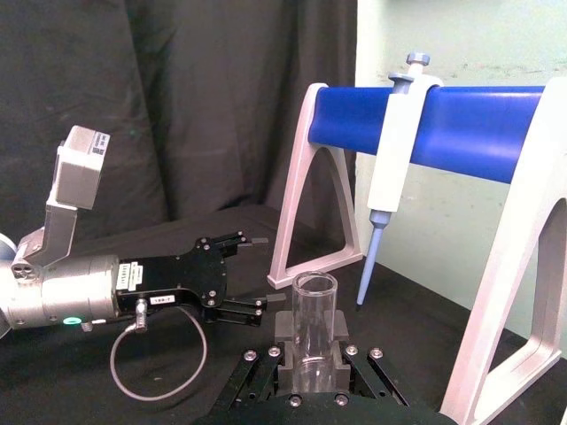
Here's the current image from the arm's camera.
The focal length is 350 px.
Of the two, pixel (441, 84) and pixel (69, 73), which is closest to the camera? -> Of pixel (69, 73) and pixel (441, 84), the one nearer the lens is pixel (441, 84).
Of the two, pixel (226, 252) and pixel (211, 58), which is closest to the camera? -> Of pixel (211, 58) and pixel (226, 252), the one nearer the lens is pixel (226, 252).
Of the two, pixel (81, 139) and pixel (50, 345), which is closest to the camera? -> Of pixel (50, 345) and pixel (81, 139), the one nearer the lens is pixel (81, 139).
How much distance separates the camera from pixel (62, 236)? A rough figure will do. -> From the lens, pixel (62, 236) is about 25 centimetres away.
